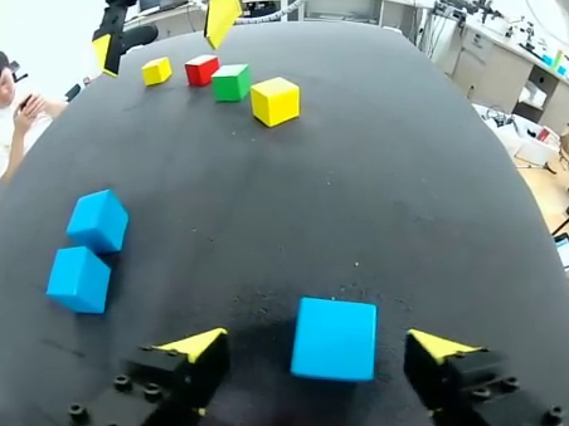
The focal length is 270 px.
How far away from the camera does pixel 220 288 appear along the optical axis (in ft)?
0.441

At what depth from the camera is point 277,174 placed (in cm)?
18.3

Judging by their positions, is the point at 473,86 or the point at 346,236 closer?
the point at 346,236

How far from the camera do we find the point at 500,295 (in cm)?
11.6

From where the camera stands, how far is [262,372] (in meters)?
0.107

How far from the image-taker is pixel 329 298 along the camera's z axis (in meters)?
0.127

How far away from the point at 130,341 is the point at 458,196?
236 mm

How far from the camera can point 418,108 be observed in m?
0.240

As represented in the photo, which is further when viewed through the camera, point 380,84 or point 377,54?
point 377,54

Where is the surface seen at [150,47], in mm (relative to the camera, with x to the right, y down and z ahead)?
(-345, -418, 504)

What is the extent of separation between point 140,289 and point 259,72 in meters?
0.280

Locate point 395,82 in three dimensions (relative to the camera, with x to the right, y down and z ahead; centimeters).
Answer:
(13.1, -16.6, 27.9)

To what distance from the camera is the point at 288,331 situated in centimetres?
11.9

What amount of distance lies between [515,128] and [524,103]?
1.137 feet

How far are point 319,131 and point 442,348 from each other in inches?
7.24

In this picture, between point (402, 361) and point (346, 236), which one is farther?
point (346, 236)

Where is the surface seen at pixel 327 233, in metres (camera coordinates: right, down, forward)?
(0.025, 0.012, 0.152)

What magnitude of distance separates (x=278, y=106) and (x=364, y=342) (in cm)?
18.4

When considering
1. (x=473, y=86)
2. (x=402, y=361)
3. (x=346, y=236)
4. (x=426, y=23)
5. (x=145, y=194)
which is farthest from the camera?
(x=426, y=23)

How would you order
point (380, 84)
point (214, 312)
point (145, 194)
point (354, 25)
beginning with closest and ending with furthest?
point (214, 312) → point (145, 194) → point (380, 84) → point (354, 25)

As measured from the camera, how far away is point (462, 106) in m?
0.252

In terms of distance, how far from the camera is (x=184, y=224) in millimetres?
162

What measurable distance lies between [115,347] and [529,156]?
2.256 m
